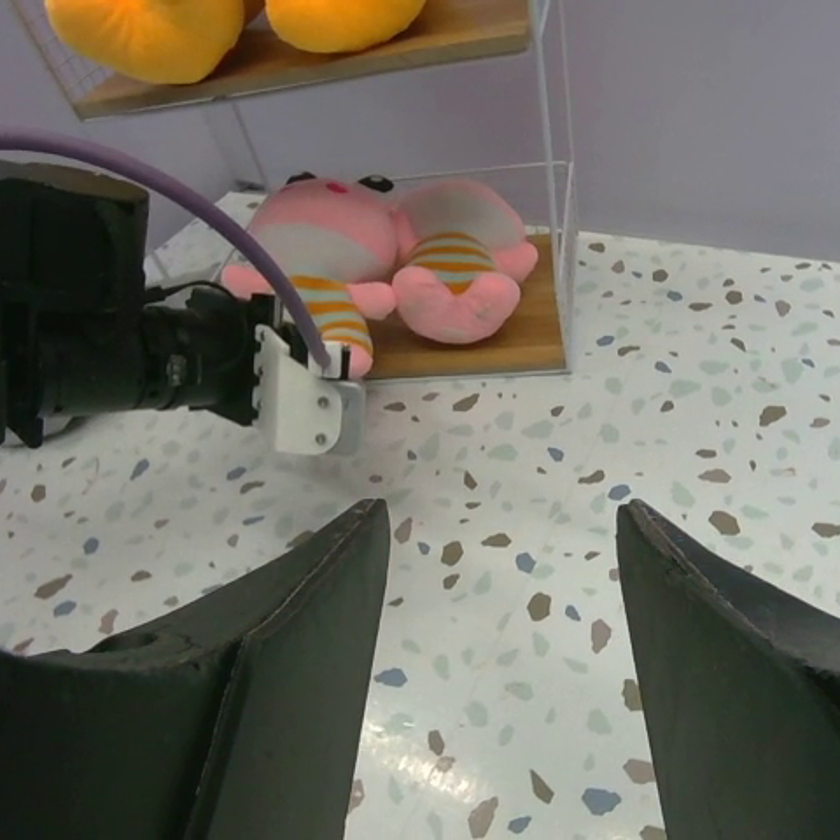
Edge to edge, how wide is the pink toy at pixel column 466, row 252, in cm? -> about 11 cm
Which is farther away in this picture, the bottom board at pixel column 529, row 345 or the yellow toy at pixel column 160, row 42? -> the bottom board
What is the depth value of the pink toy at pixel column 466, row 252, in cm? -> about 55 cm
